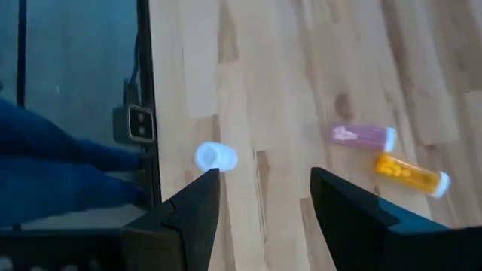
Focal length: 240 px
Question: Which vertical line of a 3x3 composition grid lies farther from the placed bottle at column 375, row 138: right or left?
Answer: left

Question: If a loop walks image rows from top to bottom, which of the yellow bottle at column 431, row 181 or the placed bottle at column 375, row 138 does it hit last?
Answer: the yellow bottle

